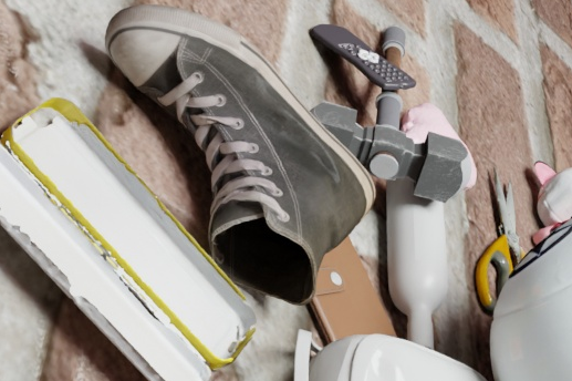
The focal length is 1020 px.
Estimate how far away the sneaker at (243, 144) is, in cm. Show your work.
Edges: (111, 19), (327, 254)
Real span across the line of sight ≈ 22.9 cm
Apparent span = √((327 − 111)² + (254 − 19)²) = 319 px
Distance = focal length × real span ÷ apparent span = 1020 × 22.9 ÷ 319 = 73.2 cm
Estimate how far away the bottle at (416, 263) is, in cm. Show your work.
Edges: (410, 180), (410, 341)
Real span across the line of sight ≈ 14.1 cm
Apparent span = 341 − 180 = 161 px
Distance = focal length × real span ÷ apparent span = 1020 × 14.1 ÷ 161 = 89.3 cm
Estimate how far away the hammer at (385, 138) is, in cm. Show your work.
Edges: (309, 32), (461, 185)
Real span across the line of sight ≈ 21.1 cm
Apparent span = √((461 − 309)² + (185 − 32)²) = 216 px
Distance = focal length × real span ÷ apparent span = 1020 × 21.1 ÷ 216 = 99.6 cm
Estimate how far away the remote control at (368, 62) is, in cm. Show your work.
Edges: (316, 25), (406, 89)
Real span across the line of sight ≈ 10.6 cm
Apparent span = √((406 − 316)² + (89 − 25)²) = 110 px
Distance = focal length × real span ÷ apparent span = 1020 × 10.6 ÷ 110 = 98.3 cm
